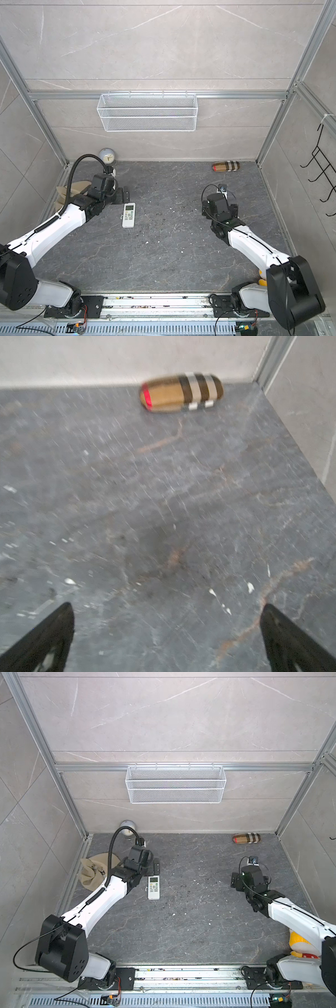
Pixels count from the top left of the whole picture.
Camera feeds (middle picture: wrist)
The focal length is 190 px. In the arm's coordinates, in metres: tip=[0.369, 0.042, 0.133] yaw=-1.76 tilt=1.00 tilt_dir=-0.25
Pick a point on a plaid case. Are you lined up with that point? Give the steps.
Plaid case: at (181, 392)
Where the gripper would land, going straight down: (155, 617)
Error right in the picture ≈ 0.036 m
Error up in the picture ≈ 0.328 m
Picture right, in the arm's axes = (cos(yaw), sin(yaw)) = (cos(-1.76), sin(-1.76)) = (-0.188, -0.982)
Picture up, in the arm's axes = (-sin(yaw), cos(yaw)) = (0.982, -0.188)
Move = error right · picture right + error up · picture up = 0.036 · (-0.188, -0.982) + 0.328 · (0.982, -0.188) = (0.315, -0.097) m
Goal = tip + move = (0.369, 0.042) + (0.315, -0.097) = (0.684, -0.055) m
Distance to move = √(0.315² + (-0.097)²) = 0.330 m
Lined up (within 0.02 m)? 0.330 ≥ 0.02, so no
